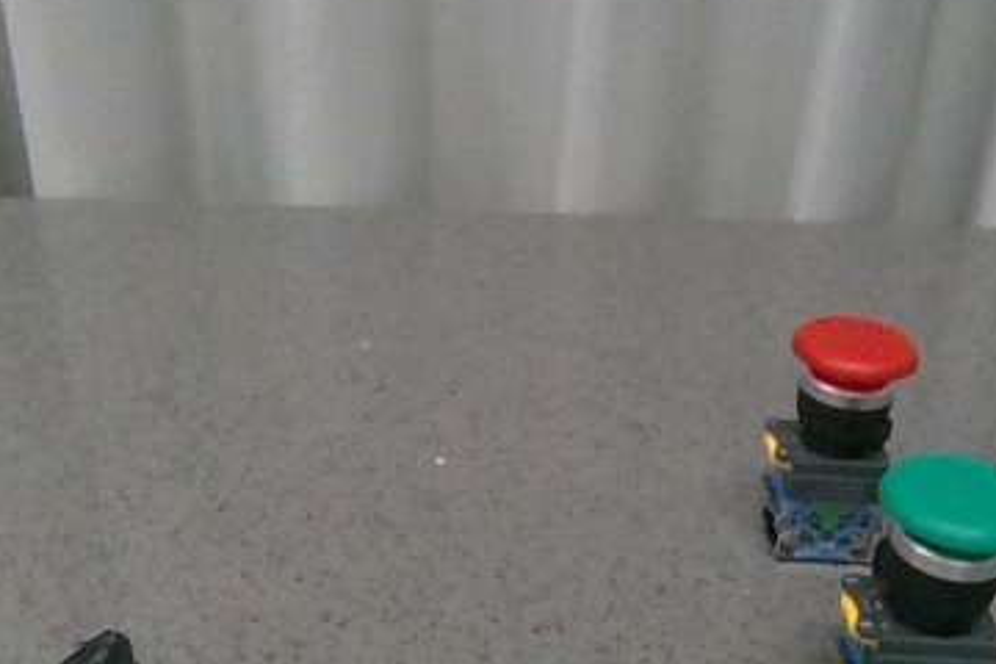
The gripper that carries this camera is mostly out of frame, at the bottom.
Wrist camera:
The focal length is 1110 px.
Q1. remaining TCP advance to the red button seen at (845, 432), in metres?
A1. Approximately 0.219 m.

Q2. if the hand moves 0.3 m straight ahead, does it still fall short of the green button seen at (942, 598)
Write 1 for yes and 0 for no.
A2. 0

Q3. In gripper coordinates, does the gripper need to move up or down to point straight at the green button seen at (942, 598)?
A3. Move the gripper down.

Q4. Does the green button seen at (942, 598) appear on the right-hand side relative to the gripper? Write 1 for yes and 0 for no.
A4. 1

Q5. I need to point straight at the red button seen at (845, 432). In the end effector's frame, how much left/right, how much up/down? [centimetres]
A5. Shift 10.5 cm to the right and 10.7 cm down.

